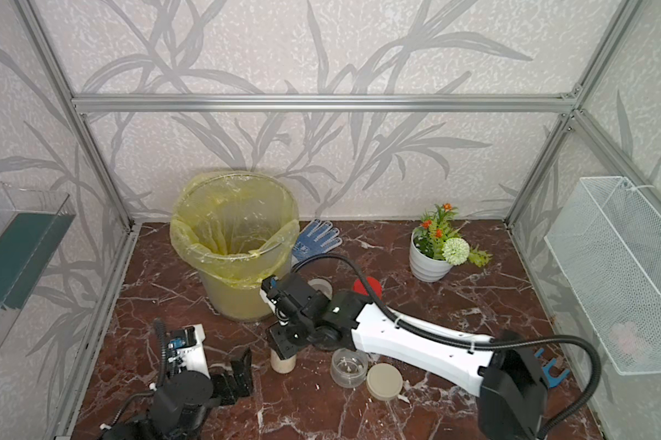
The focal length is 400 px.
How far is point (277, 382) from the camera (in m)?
0.913
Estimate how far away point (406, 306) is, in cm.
104.3
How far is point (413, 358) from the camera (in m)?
0.536
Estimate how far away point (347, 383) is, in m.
0.905
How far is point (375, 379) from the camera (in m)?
0.899
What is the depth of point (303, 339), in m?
0.701
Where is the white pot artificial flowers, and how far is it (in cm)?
(434, 244), 98.6 cm
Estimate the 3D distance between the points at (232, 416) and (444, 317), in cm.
56.5
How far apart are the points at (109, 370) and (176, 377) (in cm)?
49.0
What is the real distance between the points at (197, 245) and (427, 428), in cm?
60.9
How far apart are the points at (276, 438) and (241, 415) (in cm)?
9.1
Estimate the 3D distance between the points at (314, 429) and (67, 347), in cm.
62.7
